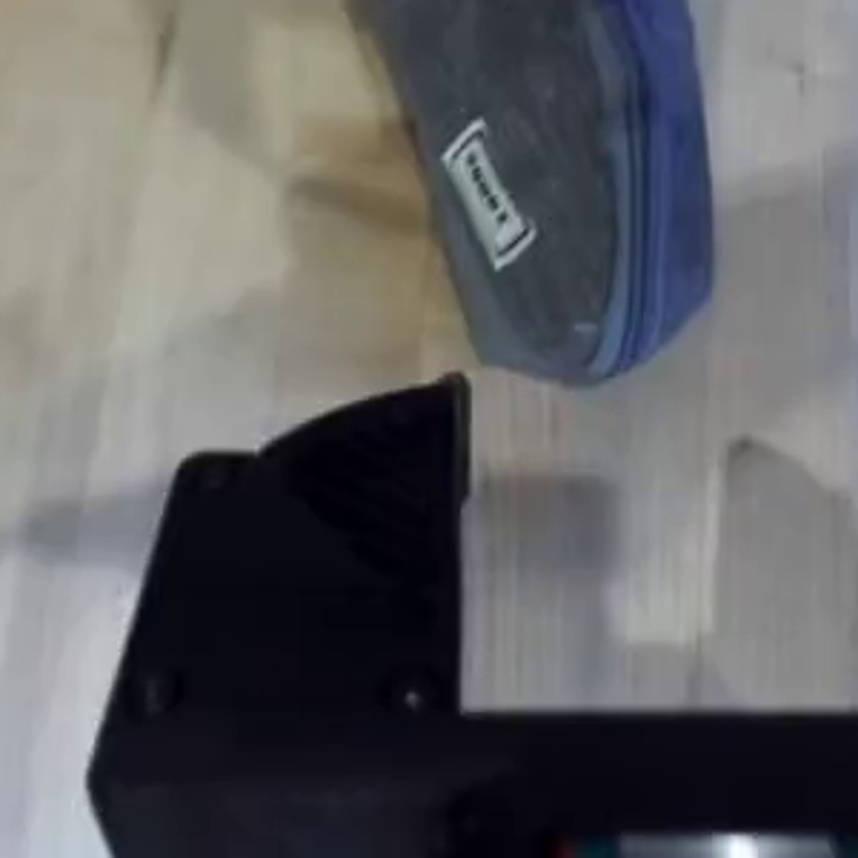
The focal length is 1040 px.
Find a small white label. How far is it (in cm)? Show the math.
Location: (504, 230)
Edge pixels: (460, 135), (517, 257)
Size in pixels = sqrt((517 - 460)**2 + (257 - 135)**2) = 135 px
Actual size ~ 4.0 cm
Depth = focal length * actual size / size in pixels = 1040 * 4.0 / 135 = 30.8 cm
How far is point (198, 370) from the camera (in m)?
0.311
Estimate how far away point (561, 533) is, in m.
0.310
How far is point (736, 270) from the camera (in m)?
0.336
